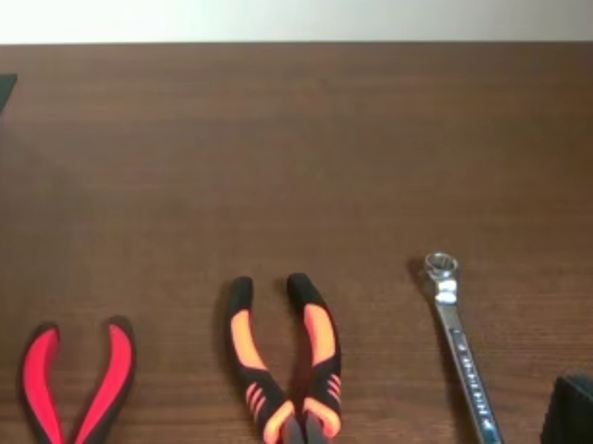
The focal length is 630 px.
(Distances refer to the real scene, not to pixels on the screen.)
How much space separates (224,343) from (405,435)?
95mm

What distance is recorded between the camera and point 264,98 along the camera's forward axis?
20.35 inches

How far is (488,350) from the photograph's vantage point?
1.073ft

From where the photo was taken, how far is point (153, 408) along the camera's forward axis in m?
0.284

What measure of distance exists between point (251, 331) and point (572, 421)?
22.1cm

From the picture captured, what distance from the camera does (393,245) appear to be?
0.385 metres

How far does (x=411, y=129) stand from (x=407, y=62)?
12.8 centimetres

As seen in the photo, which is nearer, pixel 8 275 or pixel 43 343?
pixel 43 343

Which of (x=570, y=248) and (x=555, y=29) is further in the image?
(x=555, y=29)

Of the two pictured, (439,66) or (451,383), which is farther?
(439,66)

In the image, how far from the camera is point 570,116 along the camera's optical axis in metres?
0.527

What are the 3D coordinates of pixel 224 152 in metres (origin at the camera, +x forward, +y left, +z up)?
(0.450, 0.053, 0.051)

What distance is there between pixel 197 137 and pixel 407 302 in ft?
0.680

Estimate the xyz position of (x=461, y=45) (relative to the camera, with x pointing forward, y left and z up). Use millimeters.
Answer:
(627, -163, 177)

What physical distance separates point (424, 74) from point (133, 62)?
0.267m

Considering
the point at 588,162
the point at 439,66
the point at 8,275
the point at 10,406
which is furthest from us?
the point at 439,66

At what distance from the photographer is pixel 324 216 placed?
40.2 cm

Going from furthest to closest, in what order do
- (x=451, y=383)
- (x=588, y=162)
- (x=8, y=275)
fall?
(x=588, y=162) > (x=8, y=275) > (x=451, y=383)

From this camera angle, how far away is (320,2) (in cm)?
58.6

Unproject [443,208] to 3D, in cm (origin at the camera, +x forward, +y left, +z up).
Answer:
(41.6, -9.5, 0.9)

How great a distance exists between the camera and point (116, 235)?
1.223 ft

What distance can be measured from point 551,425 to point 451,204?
0.330 meters

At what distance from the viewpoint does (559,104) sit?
54.1cm
